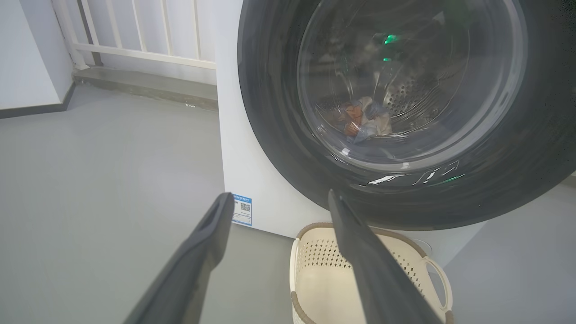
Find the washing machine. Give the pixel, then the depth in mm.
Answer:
(252,170), 513 mm

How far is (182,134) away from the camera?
105.8 cm

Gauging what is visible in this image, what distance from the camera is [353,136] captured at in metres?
0.45

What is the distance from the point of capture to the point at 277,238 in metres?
0.64

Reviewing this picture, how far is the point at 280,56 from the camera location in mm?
355

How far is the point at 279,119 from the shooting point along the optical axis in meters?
0.40

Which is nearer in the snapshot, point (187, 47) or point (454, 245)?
point (454, 245)

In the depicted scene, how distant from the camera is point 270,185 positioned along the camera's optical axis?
524 millimetres

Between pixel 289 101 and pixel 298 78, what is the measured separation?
0.137 feet

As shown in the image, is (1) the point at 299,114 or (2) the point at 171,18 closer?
(1) the point at 299,114

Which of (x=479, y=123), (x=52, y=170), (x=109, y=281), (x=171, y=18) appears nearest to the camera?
(x=479, y=123)

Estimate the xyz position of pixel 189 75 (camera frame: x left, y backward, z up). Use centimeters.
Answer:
(62.2, -135.3, 61.2)

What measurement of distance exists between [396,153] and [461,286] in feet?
1.49

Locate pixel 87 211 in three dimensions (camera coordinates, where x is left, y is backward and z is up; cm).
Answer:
(61.0, -64.2, -11.4)

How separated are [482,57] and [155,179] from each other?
36.60 inches

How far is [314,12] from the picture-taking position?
1.079 ft

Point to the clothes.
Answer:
(364,119)

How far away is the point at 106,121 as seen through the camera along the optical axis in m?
1.08

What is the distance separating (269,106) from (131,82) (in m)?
1.33
